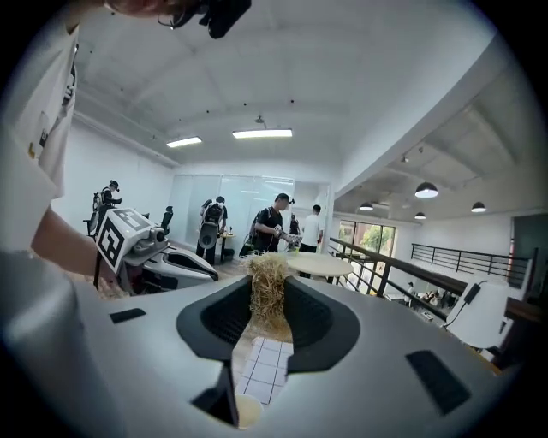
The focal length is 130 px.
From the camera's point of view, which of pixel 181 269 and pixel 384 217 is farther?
pixel 384 217

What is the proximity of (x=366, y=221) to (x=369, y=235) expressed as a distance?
3.565ft

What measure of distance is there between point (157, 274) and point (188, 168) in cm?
501.6

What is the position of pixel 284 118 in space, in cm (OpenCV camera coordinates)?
(31.8, -227.5, 262.7)

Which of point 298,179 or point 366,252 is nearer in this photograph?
point 366,252

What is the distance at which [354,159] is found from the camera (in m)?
2.048

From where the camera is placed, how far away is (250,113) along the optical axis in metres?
2.569

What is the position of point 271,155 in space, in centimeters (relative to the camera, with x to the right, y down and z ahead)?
(1.8, -167.5, 343.6)

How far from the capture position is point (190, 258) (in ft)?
0.662

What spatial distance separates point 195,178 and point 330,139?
4241 mm

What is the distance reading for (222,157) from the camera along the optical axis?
3.733m

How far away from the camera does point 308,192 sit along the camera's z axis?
353.0 cm

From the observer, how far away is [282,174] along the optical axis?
3.355 m

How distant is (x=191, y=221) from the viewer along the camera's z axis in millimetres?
3816

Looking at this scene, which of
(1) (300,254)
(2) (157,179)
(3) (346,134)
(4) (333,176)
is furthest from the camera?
(2) (157,179)

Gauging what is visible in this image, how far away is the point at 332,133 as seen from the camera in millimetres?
2743

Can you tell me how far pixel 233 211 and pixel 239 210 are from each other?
7.44 inches
